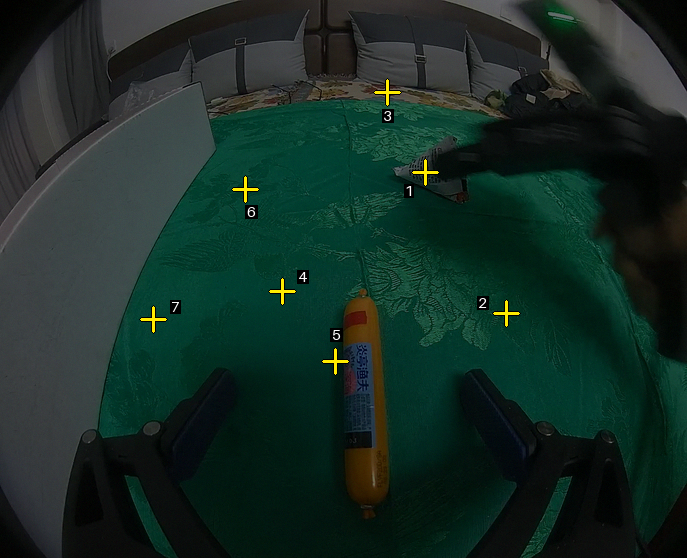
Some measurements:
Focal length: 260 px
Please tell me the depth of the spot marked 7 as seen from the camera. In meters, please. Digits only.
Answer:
0.131
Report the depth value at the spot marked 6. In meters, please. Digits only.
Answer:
0.208
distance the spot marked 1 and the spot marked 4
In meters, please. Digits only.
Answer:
0.147
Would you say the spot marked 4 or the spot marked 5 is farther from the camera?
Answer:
spot marked 4
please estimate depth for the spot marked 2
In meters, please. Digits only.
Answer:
0.134
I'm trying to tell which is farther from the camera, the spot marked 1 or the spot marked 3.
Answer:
spot marked 3
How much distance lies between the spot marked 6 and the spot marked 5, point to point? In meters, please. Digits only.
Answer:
0.174
